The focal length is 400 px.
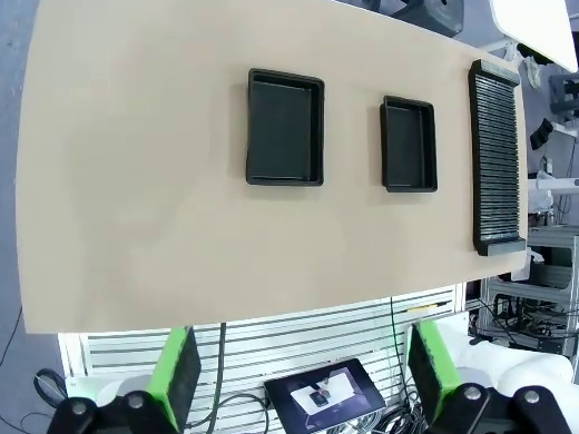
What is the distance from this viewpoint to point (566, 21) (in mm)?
1192

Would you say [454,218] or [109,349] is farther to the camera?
[454,218]

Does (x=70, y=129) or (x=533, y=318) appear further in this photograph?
(x=533, y=318)

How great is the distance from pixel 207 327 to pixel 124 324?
223 millimetres

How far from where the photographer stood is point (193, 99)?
0.607 meters

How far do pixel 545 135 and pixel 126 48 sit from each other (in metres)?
2.832

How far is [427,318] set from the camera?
3.354ft

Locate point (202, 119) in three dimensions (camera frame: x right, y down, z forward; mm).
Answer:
(-139, -154, 615)

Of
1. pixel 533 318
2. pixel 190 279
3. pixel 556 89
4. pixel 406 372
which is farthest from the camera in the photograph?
pixel 556 89

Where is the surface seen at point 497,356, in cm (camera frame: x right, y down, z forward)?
(49.3, 33.8, 83.1)

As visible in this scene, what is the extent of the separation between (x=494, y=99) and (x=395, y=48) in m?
0.328

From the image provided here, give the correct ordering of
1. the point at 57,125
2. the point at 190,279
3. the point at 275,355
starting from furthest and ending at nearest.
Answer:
the point at 275,355
the point at 190,279
the point at 57,125

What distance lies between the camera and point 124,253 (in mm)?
570

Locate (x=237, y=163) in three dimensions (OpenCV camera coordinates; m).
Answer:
(-0.084, -0.087, 0.645)

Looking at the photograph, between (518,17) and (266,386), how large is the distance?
128.2 centimetres

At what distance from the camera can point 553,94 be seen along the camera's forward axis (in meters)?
2.603

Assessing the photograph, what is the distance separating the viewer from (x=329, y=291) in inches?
28.69

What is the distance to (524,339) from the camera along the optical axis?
1882 millimetres

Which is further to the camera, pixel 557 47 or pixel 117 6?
pixel 557 47

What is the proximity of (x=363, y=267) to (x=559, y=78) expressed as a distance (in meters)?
2.931

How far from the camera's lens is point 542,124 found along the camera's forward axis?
8.040ft

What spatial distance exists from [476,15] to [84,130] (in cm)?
253.0

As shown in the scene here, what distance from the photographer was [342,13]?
723 mm
